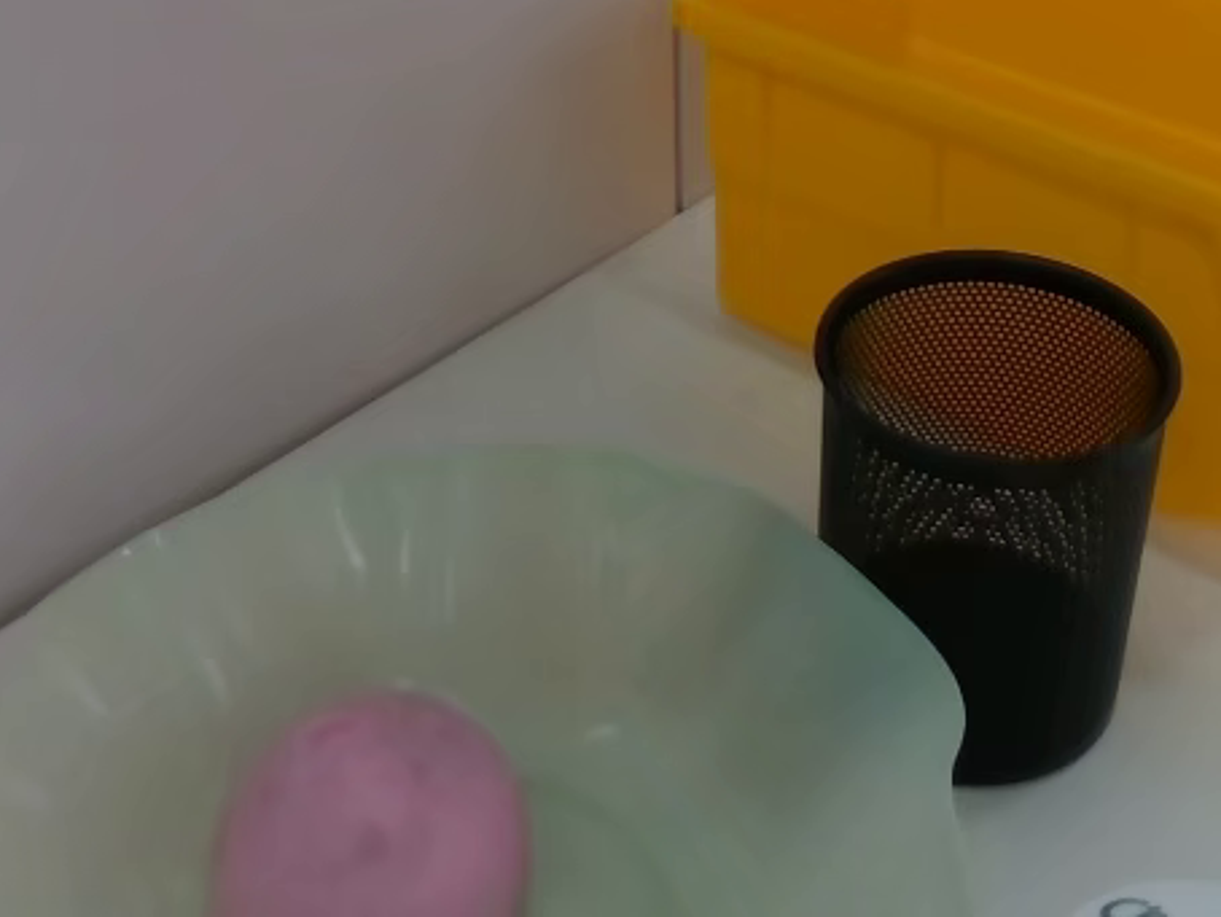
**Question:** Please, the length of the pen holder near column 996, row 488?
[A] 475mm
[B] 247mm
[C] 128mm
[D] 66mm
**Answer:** C

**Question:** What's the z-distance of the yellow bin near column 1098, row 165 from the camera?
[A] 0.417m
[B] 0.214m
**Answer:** A

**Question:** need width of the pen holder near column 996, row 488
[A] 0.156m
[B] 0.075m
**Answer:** B

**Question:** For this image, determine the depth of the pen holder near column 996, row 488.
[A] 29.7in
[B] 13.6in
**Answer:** B

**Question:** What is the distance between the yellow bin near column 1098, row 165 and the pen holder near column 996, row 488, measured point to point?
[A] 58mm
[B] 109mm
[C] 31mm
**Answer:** B

